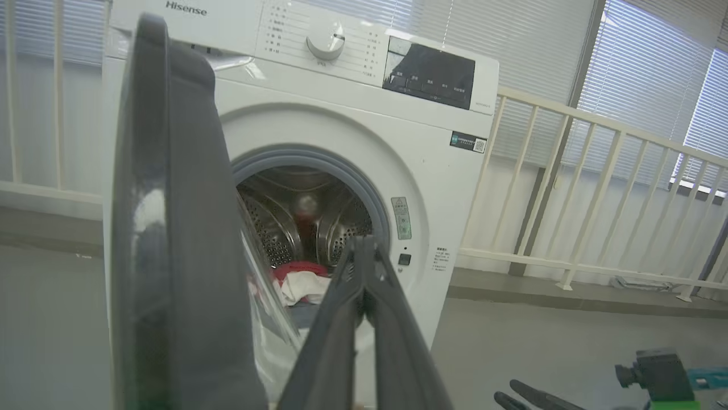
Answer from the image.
Checking: how far is the spot at pixel x=408, y=63 from my camera right now (millimetres)? Format: JSON
Answer: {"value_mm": 418}
What depth does the camera see the spot at pixel x=620, y=319 at (millimetres)? Format: JSON
Answer: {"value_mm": 1523}
does the camera sit more than 1000 mm from the spot at pixel x=463, y=165
Format: JSON
Answer: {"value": false}
Report the point-to-point distance between the spot at pixel x=376, y=85 and the spot at pixel x=620, y=319. (Unit: millimetres) Format: JSON
Answer: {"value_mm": 1958}
Depth of the spot at pixel x=60, y=114 from the viewer (millimetres)? Format: JSON
Answer: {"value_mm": 1038}
in the picture how much farther away the spot at pixel x=605, y=272 is than the spot at pixel x=376, y=85
(Unit: millimetres) Format: JSON
Answer: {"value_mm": 1249}
